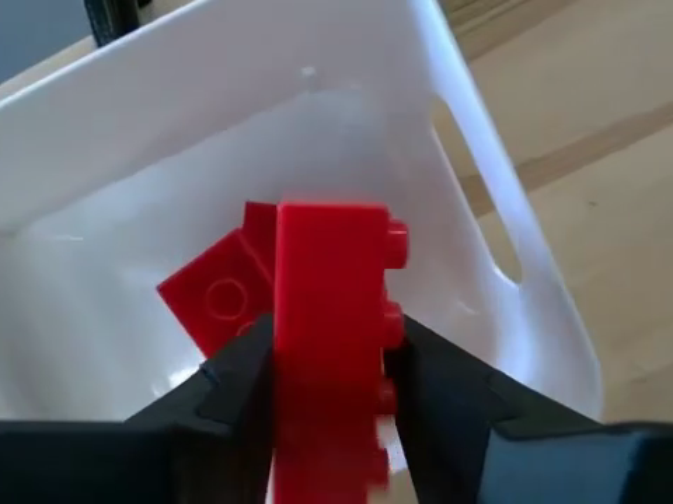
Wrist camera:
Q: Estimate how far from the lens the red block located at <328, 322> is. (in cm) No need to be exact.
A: 8 cm
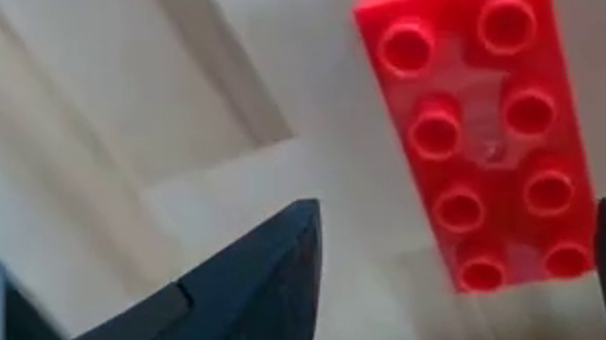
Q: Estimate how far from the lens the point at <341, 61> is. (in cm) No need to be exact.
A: 13 cm
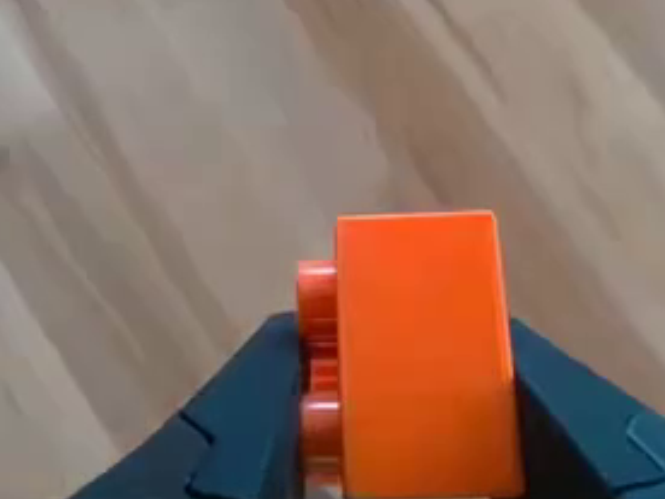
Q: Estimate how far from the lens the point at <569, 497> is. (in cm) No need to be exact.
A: 7 cm
